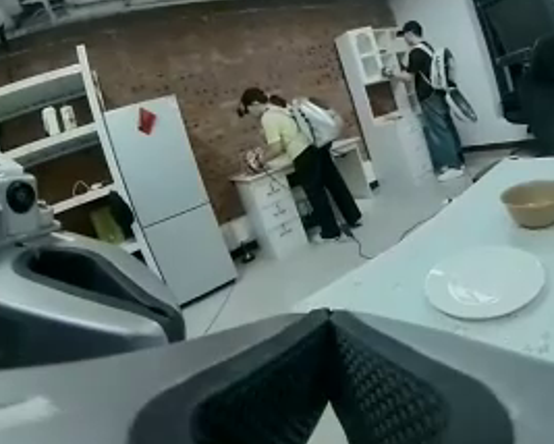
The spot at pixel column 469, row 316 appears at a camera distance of 30.7 cm.
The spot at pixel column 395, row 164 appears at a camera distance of 330.2 cm.
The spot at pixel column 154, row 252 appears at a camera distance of 229.6 cm.
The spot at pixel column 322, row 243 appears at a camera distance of 267.5 cm.
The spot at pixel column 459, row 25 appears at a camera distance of 286.4 cm.
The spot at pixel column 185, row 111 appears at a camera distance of 280.8 cm.
